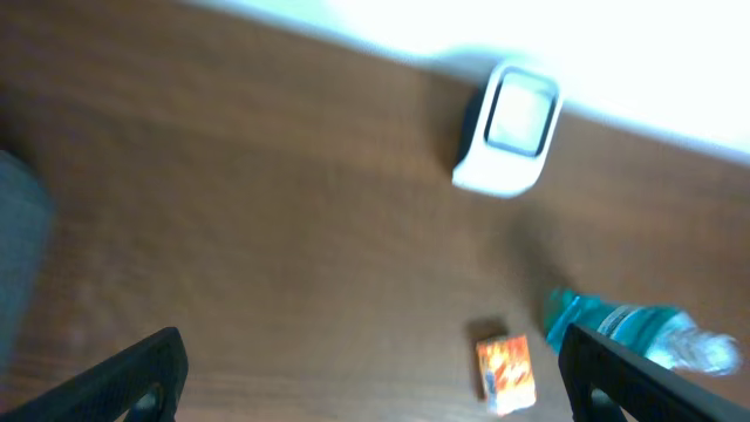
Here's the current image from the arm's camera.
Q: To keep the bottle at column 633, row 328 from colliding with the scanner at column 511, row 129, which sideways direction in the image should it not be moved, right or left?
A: Left.
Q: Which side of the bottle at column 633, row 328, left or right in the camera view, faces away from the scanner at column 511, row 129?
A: Right.
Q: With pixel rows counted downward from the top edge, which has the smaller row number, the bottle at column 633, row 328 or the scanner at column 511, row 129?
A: The scanner.
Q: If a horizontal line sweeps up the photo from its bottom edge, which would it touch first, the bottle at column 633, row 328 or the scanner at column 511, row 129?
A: The bottle.
